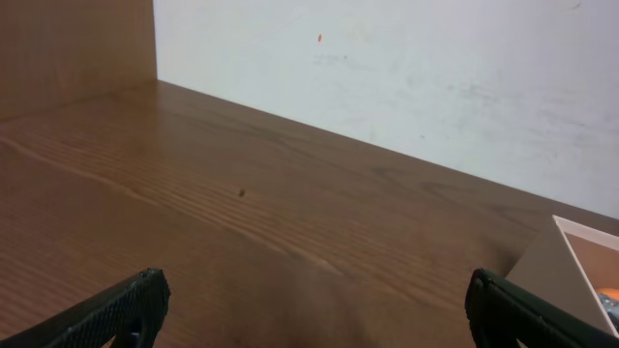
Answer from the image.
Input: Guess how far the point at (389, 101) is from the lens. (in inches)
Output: 22.5 inches.
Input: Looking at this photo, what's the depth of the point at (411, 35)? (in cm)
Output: 51.2 centimetres.
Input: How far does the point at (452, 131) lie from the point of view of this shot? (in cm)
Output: 56.4 centimetres.
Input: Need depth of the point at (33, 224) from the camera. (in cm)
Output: 30.5 centimetres.
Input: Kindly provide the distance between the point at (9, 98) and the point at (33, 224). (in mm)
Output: 265 millimetres.
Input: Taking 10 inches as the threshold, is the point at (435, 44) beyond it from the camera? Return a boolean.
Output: True
